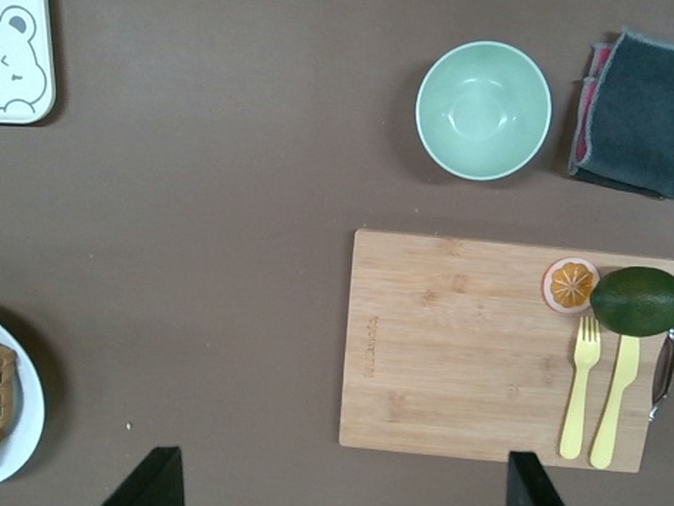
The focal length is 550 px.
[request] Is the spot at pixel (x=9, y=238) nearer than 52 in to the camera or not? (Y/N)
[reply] Y
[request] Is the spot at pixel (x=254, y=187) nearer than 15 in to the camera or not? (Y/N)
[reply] N
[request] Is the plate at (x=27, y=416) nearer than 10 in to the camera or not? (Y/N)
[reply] N
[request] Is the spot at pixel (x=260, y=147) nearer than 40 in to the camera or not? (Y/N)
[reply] Y
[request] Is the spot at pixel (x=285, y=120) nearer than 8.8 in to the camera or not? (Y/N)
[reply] N
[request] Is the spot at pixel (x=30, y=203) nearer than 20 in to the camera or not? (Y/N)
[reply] N
